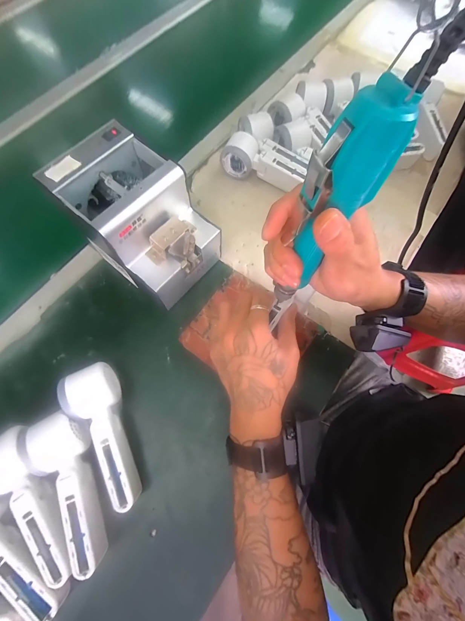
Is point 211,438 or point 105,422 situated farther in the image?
point 211,438

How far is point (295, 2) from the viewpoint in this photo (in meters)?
1.011

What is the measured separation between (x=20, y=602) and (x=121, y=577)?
9.0 centimetres

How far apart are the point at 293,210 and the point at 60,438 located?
336 millimetres

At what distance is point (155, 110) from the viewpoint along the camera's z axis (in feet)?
5.208

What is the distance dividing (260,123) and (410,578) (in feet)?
1.995

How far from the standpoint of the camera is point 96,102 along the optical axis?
4.614ft

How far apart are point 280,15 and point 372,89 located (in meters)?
1.446

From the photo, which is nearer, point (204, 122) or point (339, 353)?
point (339, 353)

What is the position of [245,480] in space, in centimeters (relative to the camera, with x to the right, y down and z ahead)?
(1.2, 16.6, 25.6)

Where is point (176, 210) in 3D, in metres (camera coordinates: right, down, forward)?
(-0.076, -0.136, 0.357)

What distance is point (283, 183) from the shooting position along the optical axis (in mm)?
454

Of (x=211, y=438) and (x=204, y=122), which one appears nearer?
(x=211, y=438)

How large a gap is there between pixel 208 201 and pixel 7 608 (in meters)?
0.549

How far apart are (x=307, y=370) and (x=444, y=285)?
0.191 metres

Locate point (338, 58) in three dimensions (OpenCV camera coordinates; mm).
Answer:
(237, -564, 589)

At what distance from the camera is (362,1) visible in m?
0.673

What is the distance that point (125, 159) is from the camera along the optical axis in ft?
1.100

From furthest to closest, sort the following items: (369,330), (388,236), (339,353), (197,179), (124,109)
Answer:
1. (124,109)
2. (197,179)
3. (388,236)
4. (339,353)
5. (369,330)

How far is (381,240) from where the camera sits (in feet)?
1.392

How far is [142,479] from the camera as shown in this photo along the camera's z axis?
0.324 m

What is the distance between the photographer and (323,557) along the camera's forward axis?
38.8 centimetres

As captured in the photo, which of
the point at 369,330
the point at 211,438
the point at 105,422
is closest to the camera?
the point at 369,330
